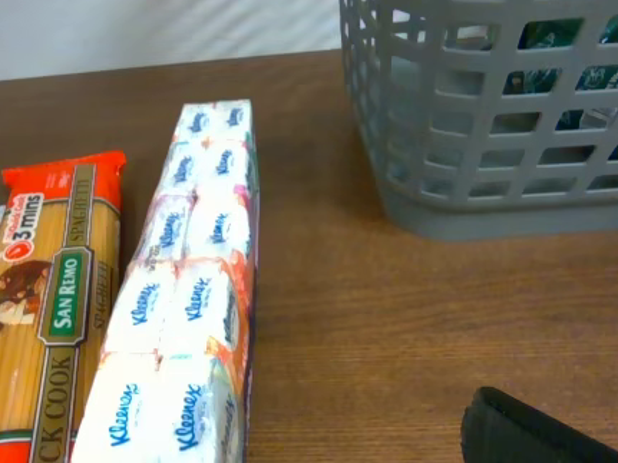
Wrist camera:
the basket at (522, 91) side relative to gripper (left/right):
right
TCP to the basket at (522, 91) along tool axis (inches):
7
